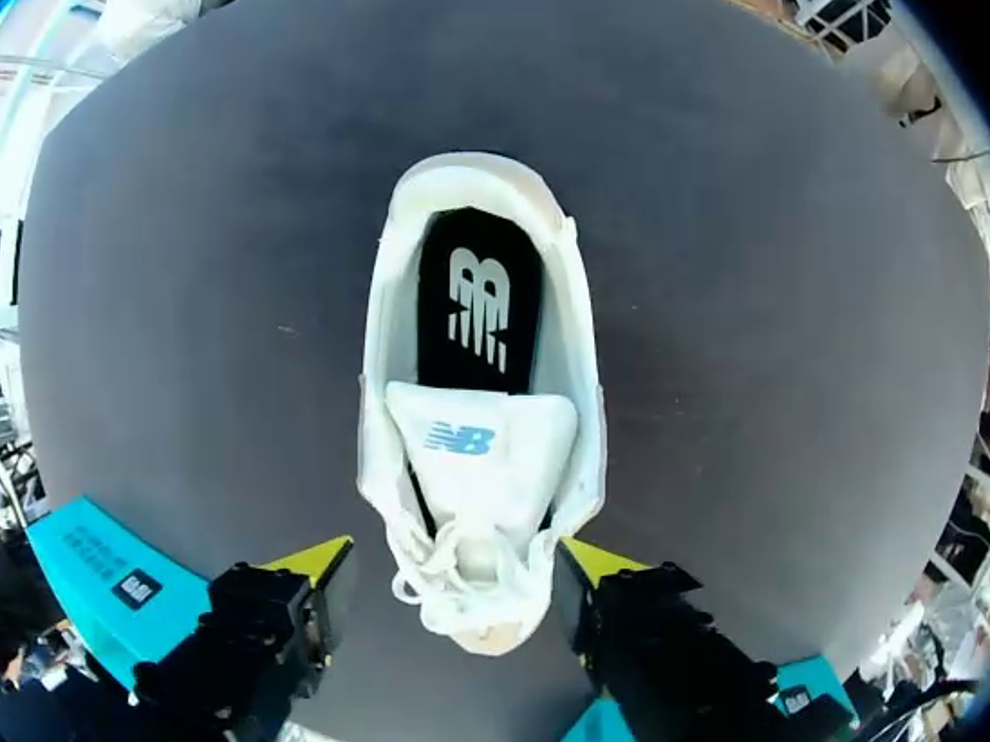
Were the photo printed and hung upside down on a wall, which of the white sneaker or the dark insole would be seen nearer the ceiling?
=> the white sneaker
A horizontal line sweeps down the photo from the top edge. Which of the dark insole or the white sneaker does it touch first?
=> the dark insole
